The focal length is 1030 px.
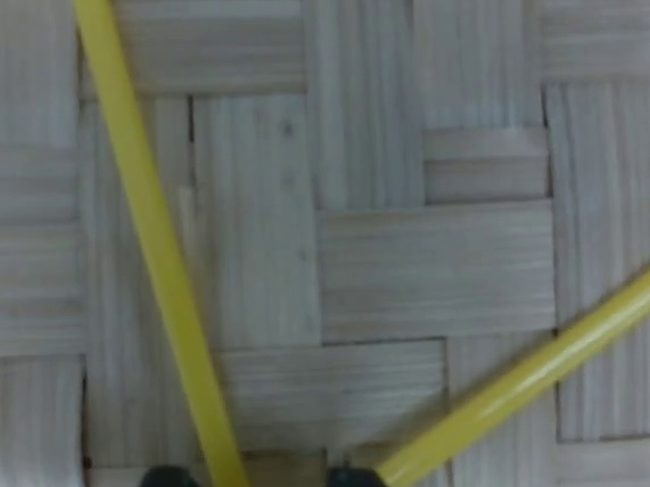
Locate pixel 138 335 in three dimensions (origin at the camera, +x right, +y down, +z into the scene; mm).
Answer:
(-25, 12, 134)

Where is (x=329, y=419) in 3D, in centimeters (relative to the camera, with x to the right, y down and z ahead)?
(0.1, 2.3, 13.2)

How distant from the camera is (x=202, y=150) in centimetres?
13.6

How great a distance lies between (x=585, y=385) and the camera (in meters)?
0.134

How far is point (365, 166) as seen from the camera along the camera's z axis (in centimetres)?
13.5

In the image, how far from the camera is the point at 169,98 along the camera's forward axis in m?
0.136

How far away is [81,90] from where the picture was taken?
14.0cm

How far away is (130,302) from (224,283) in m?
0.013

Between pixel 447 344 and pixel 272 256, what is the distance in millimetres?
25

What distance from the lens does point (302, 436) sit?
0.132 metres

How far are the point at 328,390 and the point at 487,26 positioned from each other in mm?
51

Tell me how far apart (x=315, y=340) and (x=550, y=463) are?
0.034m

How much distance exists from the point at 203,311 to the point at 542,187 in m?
0.047

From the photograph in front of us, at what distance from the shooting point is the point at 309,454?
0.131 metres

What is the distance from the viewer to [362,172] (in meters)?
0.135

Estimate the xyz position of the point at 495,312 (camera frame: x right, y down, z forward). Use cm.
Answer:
(2.2, 0.9, 13.3)

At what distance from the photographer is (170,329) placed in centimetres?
13.3
